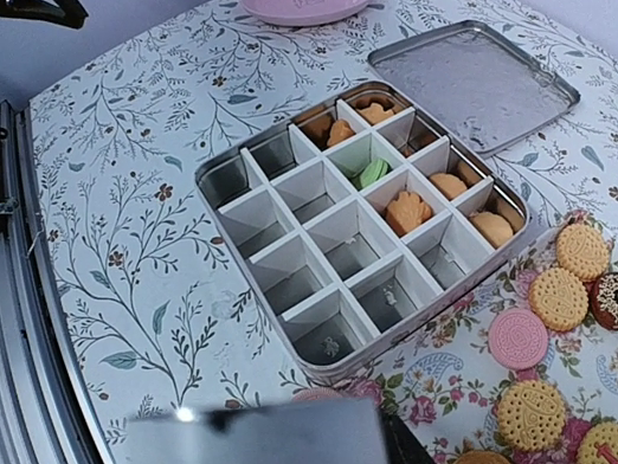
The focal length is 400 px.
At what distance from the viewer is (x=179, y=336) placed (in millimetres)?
284

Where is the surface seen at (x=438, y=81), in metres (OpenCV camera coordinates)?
(0.138, -0.159, 0.392)

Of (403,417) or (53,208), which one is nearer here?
(403,417)

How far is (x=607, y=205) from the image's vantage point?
0.968 feet

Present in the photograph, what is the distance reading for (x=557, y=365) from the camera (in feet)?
0.767

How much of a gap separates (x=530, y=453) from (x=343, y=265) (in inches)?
7.43

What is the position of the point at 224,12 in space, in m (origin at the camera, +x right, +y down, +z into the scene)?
(-0.126, -0.331, 0.538)

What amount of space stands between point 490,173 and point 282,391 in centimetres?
20.8

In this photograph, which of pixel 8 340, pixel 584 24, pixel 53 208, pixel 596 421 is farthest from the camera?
pixel 584 24

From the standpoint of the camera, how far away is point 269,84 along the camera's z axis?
1.392ft

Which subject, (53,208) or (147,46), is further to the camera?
(147,46)

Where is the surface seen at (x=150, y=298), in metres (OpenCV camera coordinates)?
(-0.126, 0.054, 0.303)

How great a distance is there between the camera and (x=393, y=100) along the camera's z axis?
331 millimetres

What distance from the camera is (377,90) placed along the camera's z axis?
33.1 cm

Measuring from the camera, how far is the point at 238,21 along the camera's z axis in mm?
514

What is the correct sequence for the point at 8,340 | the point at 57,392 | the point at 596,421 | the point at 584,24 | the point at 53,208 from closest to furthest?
the point at 596,421 < the point at 57,392 < the point at 8,340 < the point at 53,208 < the point at 584,24

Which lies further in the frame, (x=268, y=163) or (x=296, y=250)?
(x=268, y=163)

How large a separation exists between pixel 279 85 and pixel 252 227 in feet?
0.639

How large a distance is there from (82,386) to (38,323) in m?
0.084

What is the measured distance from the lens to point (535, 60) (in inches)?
15.56

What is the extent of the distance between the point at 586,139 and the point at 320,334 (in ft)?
1.073

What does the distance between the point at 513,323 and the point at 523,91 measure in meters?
0.259

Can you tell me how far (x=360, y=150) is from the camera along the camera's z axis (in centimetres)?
30.4
